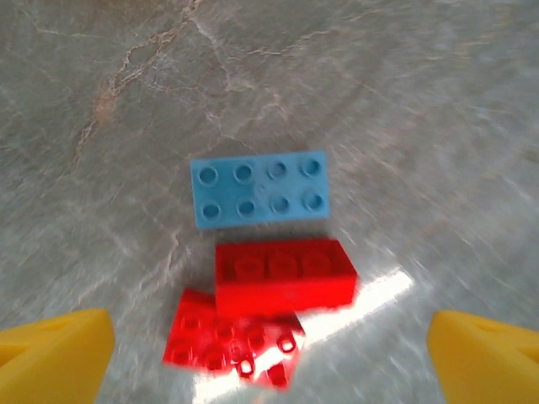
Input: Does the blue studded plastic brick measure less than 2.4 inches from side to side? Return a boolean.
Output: True
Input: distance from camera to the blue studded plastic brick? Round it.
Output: Approximately 6 inches.
